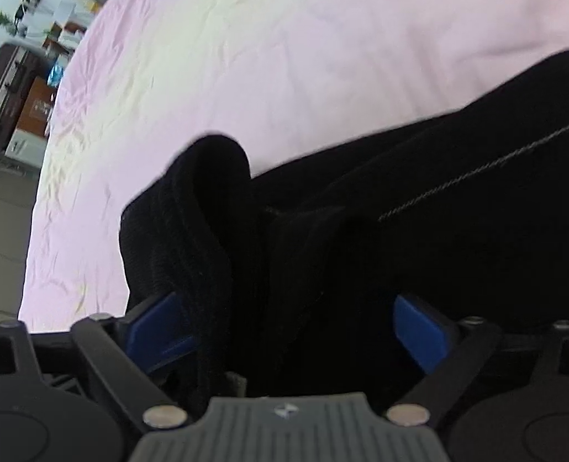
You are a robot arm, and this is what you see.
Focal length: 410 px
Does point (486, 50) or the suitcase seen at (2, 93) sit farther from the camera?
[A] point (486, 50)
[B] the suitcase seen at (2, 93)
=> B
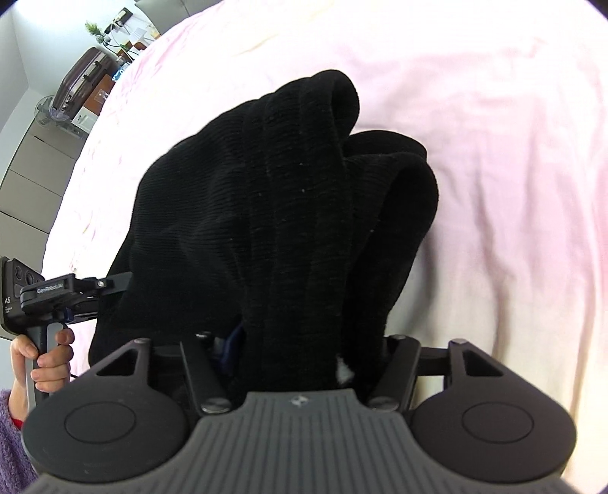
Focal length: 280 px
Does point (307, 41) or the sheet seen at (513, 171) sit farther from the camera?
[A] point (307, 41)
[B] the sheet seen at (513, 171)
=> A
